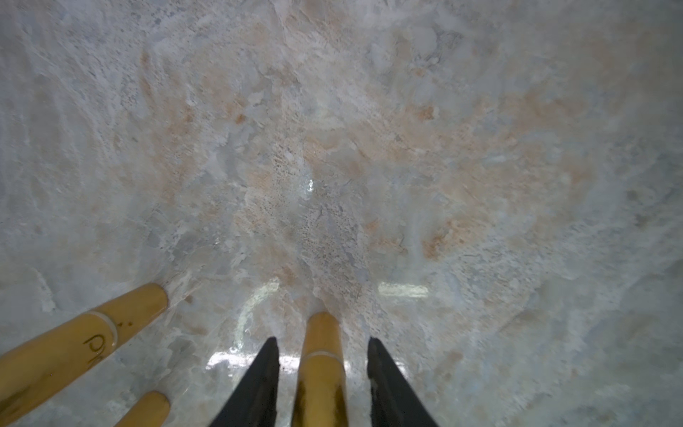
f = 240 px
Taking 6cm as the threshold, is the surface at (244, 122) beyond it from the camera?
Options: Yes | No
Yes
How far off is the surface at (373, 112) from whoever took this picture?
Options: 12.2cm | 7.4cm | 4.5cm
12.2cm
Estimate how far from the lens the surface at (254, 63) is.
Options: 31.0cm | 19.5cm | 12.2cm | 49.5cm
12.2cm
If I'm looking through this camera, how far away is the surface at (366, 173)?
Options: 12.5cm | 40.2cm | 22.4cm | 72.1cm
12.5cm
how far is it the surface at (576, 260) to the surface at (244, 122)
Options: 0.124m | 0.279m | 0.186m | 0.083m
0.186m
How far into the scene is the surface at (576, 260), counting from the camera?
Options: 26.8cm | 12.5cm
12.5cm
